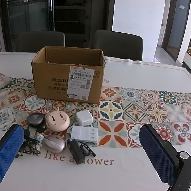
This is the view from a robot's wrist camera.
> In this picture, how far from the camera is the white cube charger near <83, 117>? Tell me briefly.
The depth is 423 mm.
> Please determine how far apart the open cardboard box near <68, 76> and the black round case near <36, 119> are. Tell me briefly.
I'd say 168 mm.
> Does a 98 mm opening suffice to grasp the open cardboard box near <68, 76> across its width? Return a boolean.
False
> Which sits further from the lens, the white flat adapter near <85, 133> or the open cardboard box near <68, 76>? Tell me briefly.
The open cardboard box sits farther back.
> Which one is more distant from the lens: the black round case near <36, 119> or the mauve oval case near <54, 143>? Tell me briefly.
The black round case.
